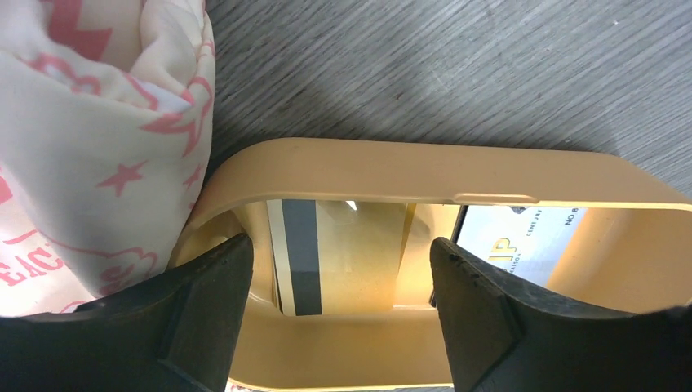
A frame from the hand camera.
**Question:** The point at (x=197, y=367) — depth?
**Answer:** About 94 mm

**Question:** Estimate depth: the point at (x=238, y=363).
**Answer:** About 146 mm

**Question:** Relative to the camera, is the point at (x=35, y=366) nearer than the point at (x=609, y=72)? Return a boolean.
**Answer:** True

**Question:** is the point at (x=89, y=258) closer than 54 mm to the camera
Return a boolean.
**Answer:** False

